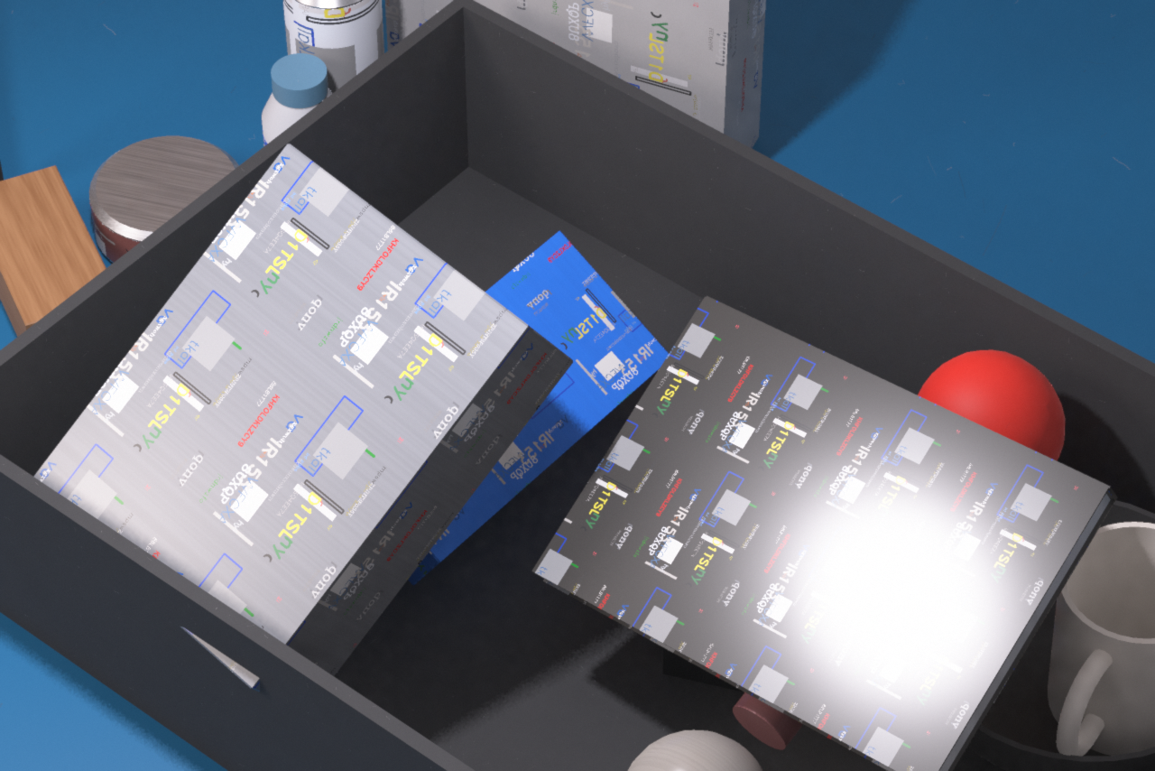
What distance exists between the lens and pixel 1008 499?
146.9 centimetres

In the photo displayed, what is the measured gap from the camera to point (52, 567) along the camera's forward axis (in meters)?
1.565

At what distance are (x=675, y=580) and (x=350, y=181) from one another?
358 mm

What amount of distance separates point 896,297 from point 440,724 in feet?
1.055

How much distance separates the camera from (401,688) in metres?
1.600

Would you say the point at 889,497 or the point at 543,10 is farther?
the point at 543,10

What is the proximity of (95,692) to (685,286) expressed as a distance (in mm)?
402

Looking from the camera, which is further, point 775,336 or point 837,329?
point 837,329

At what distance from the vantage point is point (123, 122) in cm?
188.6

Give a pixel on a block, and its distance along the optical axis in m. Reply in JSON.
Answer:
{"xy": [41, 246], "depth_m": 1.764}

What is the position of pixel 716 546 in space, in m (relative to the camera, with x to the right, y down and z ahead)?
(0.064, 0.074, 1.516)

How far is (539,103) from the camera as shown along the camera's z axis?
5.832 ft

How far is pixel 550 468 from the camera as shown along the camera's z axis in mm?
1699

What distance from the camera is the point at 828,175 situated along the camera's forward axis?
185.5 cm

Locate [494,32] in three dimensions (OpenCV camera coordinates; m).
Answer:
(-0.045, -0.189, 1.767)

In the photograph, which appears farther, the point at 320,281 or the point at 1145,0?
the point at 1145,0

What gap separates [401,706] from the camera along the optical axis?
1.593 metres

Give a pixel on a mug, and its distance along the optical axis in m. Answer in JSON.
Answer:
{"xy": [1103, 662], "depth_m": 1.484}

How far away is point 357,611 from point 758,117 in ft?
1.550
